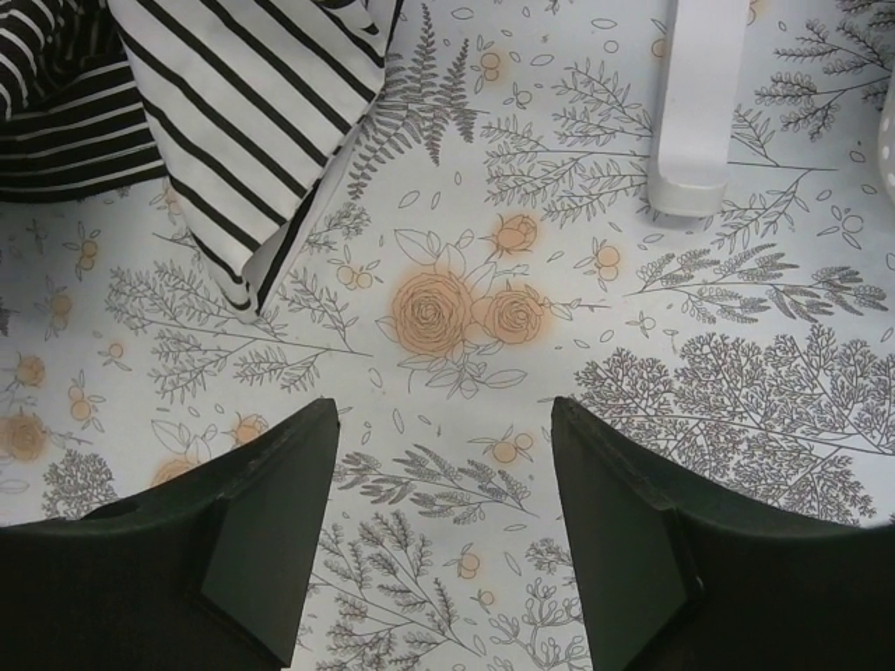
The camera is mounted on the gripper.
lateral correction for the broad-striped garment near column 249, row 97 ... Left
the broad-striped garment near column 249, row 97 ahead of fingertips along the approach axis ... 6.6 in
